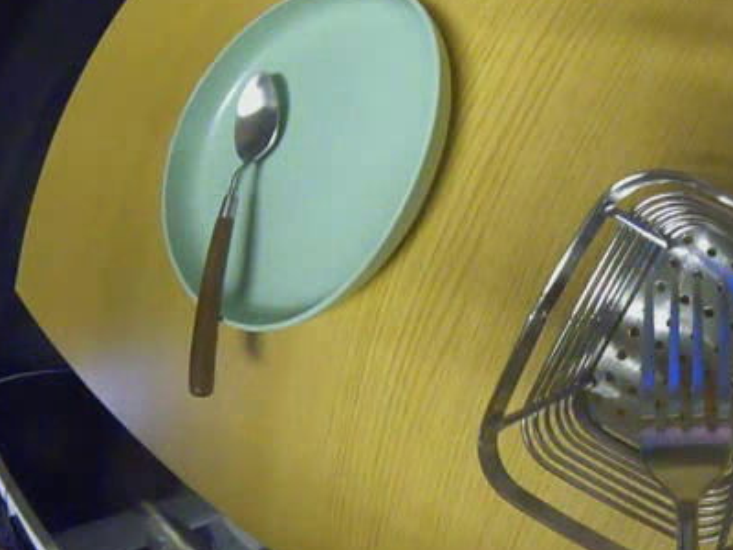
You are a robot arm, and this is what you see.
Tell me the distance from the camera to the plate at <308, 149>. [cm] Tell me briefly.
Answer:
Roughly 32.5cm from the viewpoint.
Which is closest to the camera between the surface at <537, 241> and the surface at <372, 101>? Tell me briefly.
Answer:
The surface at <537, 241>, by the look of it.
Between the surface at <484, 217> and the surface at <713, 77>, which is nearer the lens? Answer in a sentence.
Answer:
The surface at <713, 77> sits closer.
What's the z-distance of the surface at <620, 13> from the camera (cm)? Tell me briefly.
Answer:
23.4cm, roughly.
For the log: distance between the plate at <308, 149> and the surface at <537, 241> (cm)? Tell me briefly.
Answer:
Just about 14.7cm.
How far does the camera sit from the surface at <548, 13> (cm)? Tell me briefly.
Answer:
About 25.5cm.
